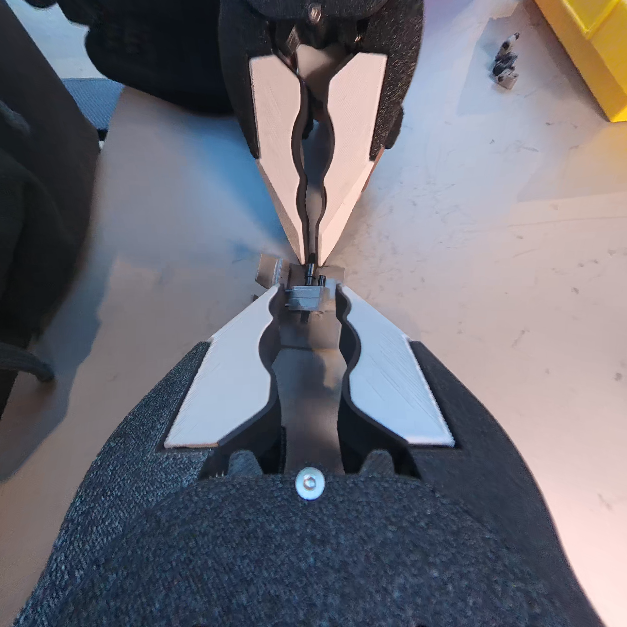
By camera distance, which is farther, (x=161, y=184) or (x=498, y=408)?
(x=161, y=184)

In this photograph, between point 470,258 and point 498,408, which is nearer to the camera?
point 498,408

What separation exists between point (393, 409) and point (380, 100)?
136mm

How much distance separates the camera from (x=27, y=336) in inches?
6.59

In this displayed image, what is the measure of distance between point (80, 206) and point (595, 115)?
1.324 feet

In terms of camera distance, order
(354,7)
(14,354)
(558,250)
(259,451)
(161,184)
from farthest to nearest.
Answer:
(161,184) > (558,250) > (14,354) > (354,7) > (259,451)

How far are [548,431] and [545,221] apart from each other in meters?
0.14

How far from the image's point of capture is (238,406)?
0.07 metres

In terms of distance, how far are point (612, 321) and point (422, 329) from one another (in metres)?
0.12

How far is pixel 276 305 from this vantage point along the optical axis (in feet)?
0.39

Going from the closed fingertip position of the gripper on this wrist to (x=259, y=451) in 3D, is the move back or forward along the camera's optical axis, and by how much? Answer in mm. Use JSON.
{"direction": "back", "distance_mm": 79}

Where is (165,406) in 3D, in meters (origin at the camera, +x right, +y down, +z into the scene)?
(-0.040, 0.025, 0.071)

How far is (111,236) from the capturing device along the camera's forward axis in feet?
0.63

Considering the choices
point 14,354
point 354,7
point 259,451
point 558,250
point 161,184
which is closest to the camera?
point 259,451

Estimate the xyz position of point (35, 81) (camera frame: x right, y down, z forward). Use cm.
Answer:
(-18.2, -15.1, 17.2)

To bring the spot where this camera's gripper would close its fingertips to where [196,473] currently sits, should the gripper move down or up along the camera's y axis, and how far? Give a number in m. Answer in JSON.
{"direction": "down", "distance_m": 0.049}

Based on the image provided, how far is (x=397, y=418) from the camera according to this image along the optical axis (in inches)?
2.68

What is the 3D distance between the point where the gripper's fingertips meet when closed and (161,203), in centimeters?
14.2

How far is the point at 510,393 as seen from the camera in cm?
15.1

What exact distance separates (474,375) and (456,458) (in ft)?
0.37

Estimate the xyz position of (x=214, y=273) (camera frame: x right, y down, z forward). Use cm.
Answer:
(-6.8, -2.7, 18.1)

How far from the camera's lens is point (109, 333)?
0.17 m

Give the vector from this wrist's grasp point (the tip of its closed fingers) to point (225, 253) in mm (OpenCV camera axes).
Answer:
(-62, -27, 32)

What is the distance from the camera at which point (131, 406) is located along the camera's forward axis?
155 mm

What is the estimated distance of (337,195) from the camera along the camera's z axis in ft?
0.47

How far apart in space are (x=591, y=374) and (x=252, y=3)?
0.26 m

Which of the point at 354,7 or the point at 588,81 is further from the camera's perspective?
the point at 588,81
